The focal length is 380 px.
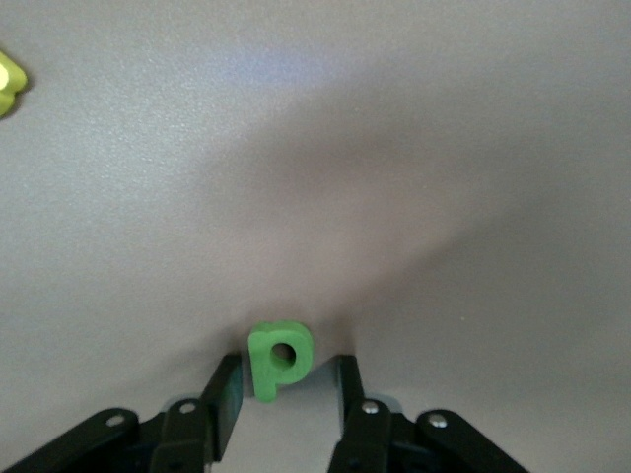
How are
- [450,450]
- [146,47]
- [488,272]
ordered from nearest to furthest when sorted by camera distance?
1. [450,450]
2. [146,47]
3. [488,272]

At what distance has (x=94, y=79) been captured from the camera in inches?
5.04

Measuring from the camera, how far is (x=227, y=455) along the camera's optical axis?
168 mm

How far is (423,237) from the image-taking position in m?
0.143

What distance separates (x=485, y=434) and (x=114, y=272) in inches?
6.67

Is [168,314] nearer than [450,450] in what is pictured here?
No

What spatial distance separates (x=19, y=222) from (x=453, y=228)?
16.1 cm

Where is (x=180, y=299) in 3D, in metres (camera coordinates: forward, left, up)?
(0.149, 0.054, -0.024)

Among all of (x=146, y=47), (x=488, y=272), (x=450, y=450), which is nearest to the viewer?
(x=450, y=450)

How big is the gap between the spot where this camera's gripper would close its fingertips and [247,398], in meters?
0.021

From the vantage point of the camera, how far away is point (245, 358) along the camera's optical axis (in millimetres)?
156

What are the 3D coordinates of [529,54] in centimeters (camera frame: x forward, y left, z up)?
(12.7, -7.1, 6.2)

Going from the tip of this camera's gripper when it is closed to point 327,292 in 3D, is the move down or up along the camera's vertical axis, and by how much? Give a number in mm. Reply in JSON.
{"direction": "up", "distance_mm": 39}

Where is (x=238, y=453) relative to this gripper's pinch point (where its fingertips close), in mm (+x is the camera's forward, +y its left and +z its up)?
(4, 25, -36)

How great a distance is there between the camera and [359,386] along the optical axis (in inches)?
5.17

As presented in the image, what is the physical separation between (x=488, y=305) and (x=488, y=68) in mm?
88

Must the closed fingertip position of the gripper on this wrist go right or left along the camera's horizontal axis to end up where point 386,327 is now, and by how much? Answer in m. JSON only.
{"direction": "right", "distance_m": 0.038}

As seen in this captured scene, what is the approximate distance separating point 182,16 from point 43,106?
0.189ft

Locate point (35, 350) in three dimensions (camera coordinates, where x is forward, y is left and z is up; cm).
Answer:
(15.4, 11.5, -4.6)

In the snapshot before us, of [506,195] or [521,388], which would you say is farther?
[521,388]

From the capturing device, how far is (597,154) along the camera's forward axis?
0.135 m

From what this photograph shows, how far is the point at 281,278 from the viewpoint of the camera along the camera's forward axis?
0.482ft

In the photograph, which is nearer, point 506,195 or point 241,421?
point 506,195

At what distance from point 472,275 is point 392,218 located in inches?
1.55

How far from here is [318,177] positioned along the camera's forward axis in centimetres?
13.7

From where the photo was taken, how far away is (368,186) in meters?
0.138

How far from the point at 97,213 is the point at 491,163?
145mm
